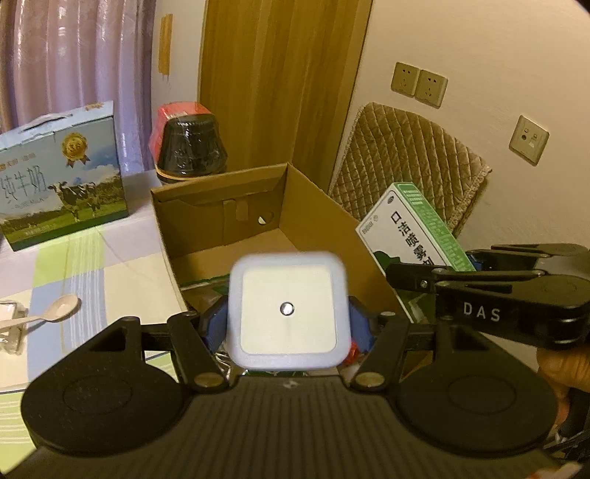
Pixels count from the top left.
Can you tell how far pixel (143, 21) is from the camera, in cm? 82.0
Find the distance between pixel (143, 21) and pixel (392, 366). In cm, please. 142.7
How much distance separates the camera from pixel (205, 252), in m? 0.422
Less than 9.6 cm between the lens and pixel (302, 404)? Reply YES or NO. YES.
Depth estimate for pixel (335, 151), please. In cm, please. 93.3
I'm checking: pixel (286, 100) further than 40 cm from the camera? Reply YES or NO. YES.
